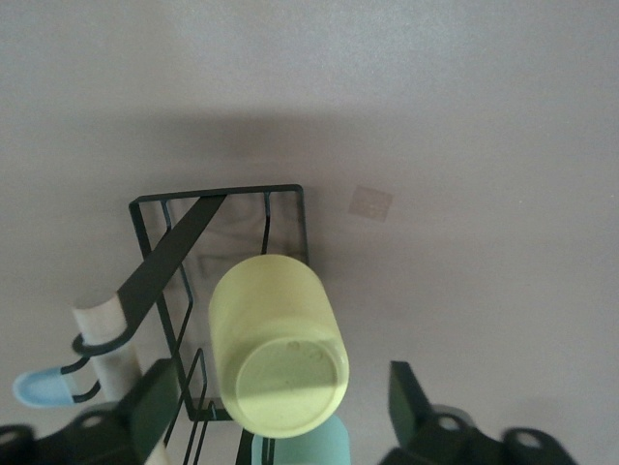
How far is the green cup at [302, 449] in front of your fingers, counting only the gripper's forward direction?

About 7.3 cm along the axis.

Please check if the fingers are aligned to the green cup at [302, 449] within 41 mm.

No

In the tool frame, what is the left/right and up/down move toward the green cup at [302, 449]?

The gripper should go 0.5 cm right and 9.2 cm down.

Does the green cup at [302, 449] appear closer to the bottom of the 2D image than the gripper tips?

Yes.

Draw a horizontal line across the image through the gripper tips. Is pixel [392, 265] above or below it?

Pixel [392, 265] appears above the gripper tips in the image.

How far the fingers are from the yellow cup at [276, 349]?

Looks like 1.3 cm.

